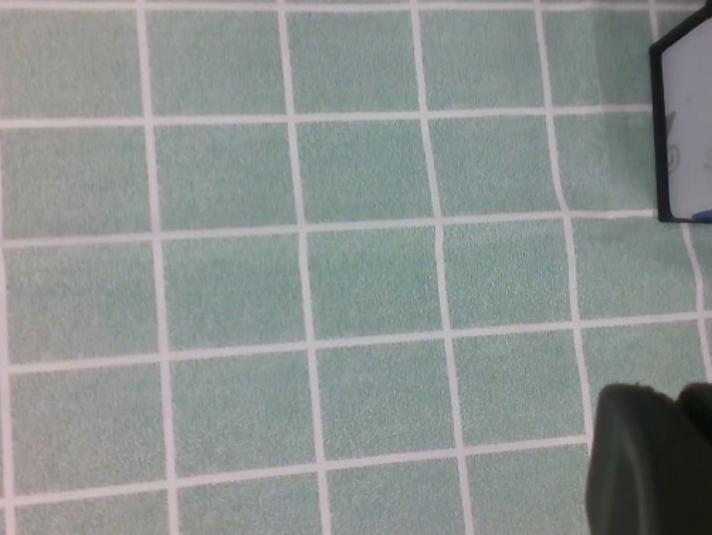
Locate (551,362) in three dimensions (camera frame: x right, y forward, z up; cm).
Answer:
(6.5, 28.8, -3.2)

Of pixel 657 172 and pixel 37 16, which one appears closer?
pixel 37 16

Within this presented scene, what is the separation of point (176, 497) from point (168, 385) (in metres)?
0.033

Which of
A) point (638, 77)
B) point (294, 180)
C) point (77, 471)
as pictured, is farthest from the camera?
point (638, 77)

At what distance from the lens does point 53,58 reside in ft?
0.893

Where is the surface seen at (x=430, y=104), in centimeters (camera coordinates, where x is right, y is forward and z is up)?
(2.6, 29.5, 5.6)

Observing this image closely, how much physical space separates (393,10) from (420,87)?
0.094 ft

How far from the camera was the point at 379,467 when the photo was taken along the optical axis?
27.0cm

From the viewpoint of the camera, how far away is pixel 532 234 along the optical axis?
29.4 centimetres

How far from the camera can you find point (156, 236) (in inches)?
10.58

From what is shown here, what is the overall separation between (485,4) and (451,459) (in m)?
0.158

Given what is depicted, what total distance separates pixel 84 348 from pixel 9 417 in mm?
29

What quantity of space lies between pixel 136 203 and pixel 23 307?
0.152 ft

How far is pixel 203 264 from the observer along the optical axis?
270 millimetres

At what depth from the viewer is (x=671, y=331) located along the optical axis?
0.298 metres

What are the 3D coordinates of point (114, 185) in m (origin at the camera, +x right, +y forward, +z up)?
(-0.076, 0.269, 0.026)

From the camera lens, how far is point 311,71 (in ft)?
0.946

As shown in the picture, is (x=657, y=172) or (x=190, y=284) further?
(x=657, y=172)

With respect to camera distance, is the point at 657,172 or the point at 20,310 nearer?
the point at 20,310

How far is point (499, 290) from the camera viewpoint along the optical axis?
0.946 ft

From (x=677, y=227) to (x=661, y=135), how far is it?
3.4 centimetres

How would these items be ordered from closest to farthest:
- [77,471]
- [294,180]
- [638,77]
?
[77,471] < [294,180] < [638,77]

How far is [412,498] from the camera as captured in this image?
271mm
